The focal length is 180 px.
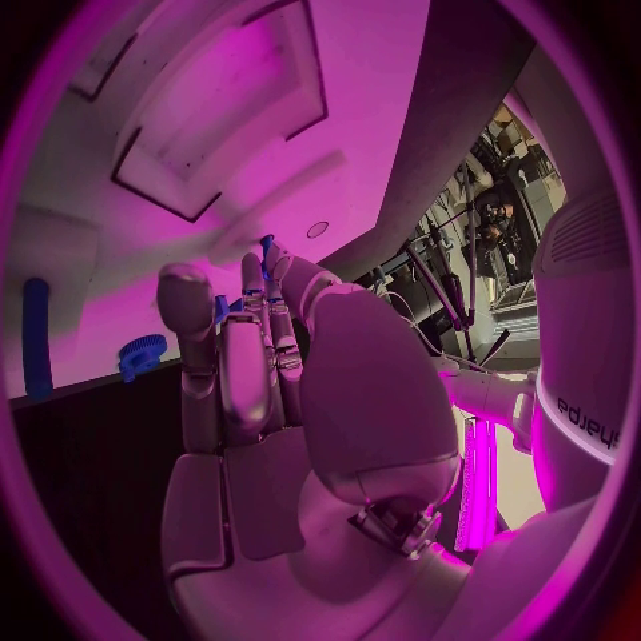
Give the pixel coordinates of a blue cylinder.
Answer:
(38, 335)

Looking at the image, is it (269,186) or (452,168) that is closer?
(269,186)

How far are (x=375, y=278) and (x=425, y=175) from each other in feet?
4.072

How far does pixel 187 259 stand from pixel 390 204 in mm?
232

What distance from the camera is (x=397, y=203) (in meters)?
0.214

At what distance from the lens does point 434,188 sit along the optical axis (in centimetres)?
21.7

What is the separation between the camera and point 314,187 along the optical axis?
4.27 inches

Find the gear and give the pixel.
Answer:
[139,353]

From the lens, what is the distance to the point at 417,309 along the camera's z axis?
1356mm

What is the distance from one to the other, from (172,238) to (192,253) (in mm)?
22

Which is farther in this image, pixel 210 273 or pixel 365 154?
pixel 210 273

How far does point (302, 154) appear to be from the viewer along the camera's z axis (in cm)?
8.4

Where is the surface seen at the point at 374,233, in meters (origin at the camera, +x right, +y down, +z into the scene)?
(0.099, -0.116, 0.278)

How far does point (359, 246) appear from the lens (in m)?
0.307

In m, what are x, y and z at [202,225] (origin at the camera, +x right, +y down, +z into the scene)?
(-0.068, -0.046, 0.090)

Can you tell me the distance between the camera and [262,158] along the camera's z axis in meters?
0.061

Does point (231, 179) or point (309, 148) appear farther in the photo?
point (309, 148)

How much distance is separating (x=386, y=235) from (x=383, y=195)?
0.168 meters

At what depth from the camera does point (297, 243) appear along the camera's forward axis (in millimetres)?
168
